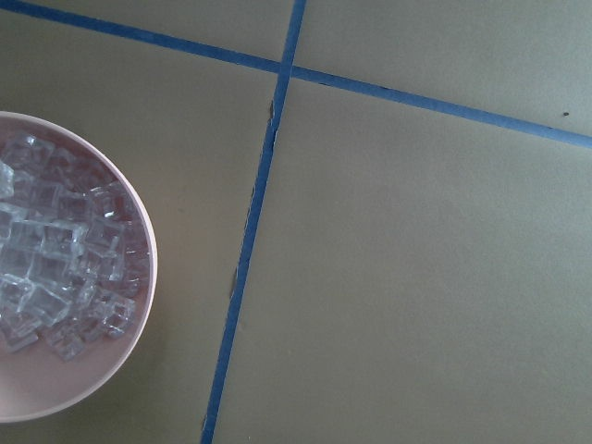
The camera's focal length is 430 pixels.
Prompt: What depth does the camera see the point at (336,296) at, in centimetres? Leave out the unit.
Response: 38.8

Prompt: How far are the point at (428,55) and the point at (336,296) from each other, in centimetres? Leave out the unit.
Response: 23.2

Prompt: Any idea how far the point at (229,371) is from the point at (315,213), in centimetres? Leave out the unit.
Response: 16.2

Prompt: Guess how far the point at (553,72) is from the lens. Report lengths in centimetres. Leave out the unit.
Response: 39.2

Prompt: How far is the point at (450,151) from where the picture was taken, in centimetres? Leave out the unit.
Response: 38.9

